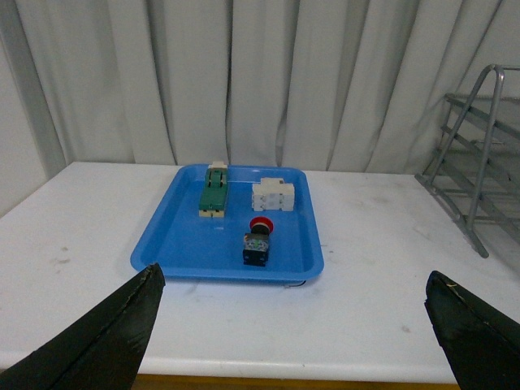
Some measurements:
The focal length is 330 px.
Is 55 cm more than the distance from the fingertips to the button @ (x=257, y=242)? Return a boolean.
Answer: True
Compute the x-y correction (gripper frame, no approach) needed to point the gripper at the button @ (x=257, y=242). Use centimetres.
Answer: Left by 1.1 cm, then down by 21.8 cm.
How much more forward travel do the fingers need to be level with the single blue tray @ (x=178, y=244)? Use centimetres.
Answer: Around 32.8 cm.
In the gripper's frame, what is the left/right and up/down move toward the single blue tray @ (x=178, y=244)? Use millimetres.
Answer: Left by 136 mm, then down by 245 mm.
